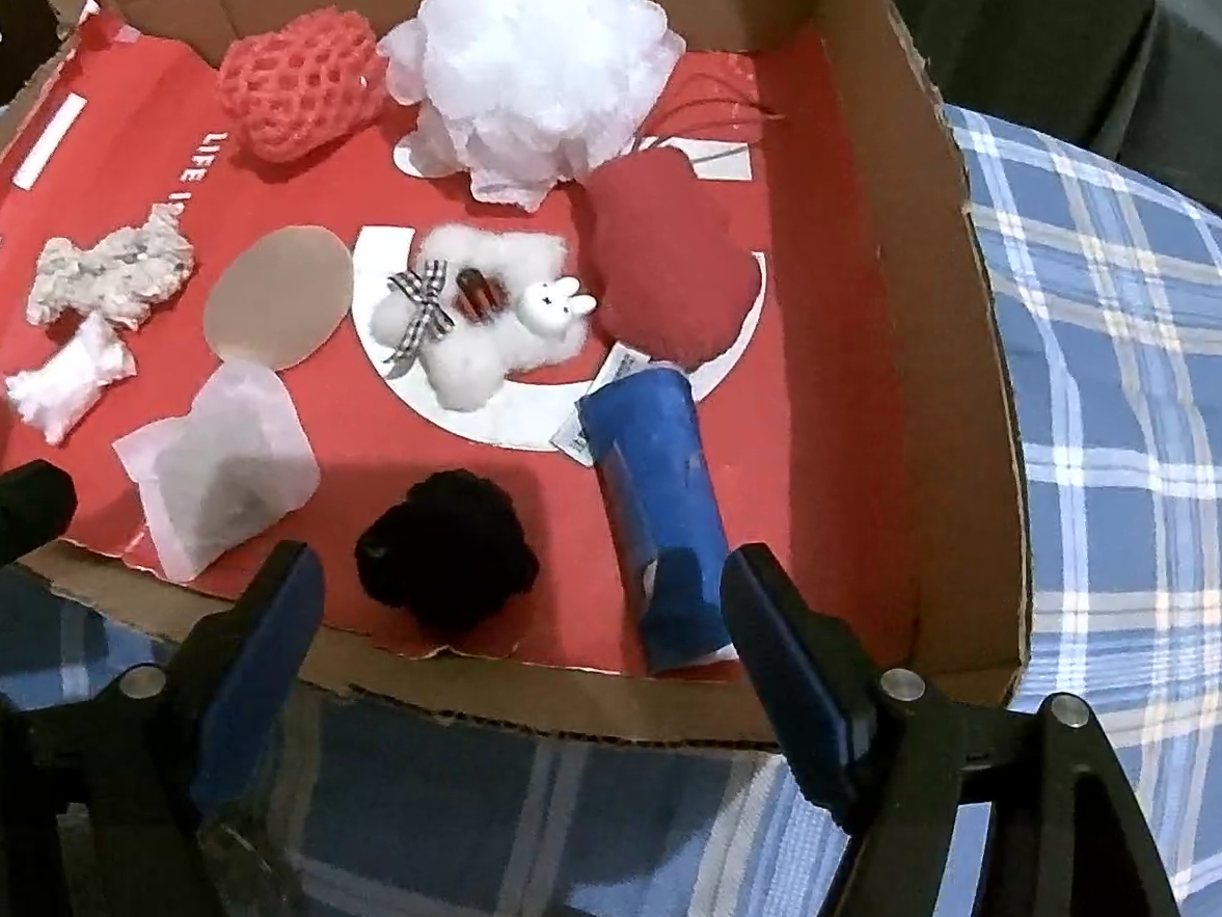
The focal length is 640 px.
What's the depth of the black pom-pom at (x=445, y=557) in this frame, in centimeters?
13.8
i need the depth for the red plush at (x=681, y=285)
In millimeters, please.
164
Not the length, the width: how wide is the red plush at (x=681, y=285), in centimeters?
4.4
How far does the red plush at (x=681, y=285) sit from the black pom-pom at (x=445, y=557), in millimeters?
91
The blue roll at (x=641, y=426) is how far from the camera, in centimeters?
15.7
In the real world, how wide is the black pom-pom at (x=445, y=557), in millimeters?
39
